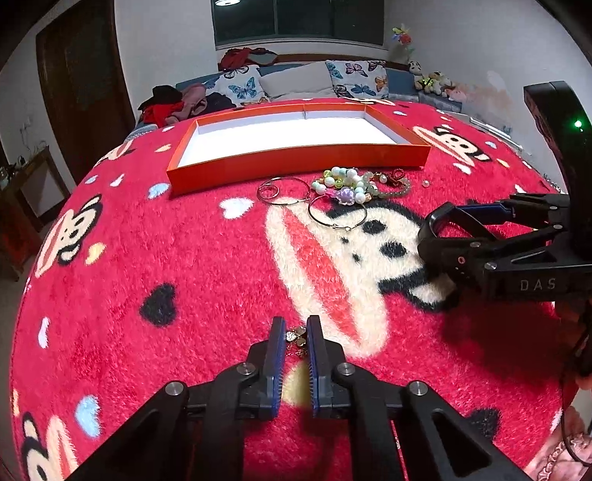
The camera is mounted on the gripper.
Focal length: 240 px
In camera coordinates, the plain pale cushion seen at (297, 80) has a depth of 1.54 m.
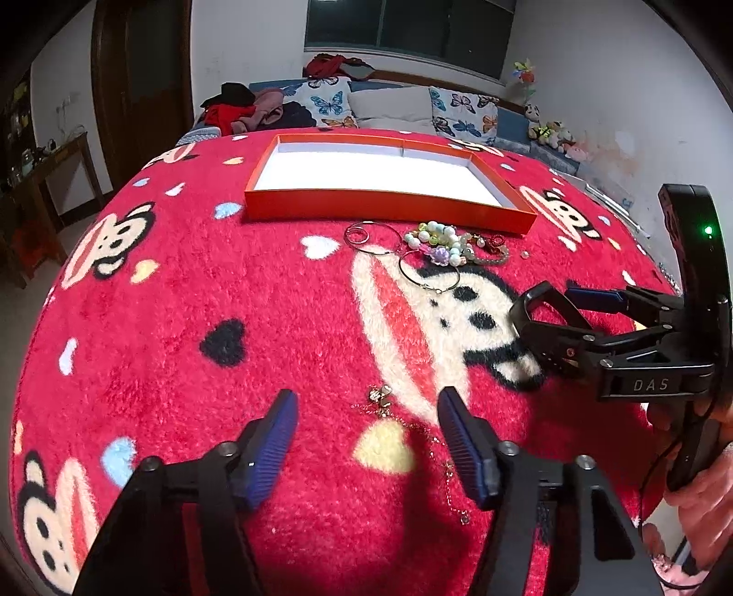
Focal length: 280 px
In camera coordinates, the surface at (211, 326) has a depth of 0.16 m.
